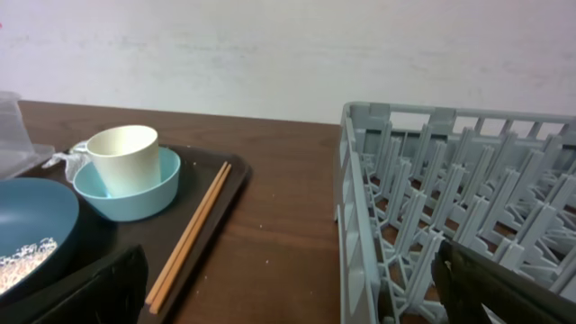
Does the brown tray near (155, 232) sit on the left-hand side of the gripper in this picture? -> Yes.
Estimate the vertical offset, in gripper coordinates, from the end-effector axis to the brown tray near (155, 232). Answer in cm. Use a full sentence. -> The up/down move of the end effector in its own frame that lines it up with the brown tray near (155, 232) is 14.0 cm down.
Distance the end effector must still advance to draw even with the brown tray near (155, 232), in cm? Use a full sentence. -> The approach-axis offset between the TCP and the brown tray near (155, 232) is 19.3 cm.
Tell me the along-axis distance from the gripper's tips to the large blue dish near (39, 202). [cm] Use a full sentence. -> Along where the gripper points, the separation between its tips and the large blue dish near (39, 202) is 20.2 cm.
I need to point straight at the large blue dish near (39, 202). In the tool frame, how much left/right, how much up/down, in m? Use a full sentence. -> To center the large blue dish near (39, 202) on the tool axis, the gripper moves 0.278 m left and 0.106 m down.
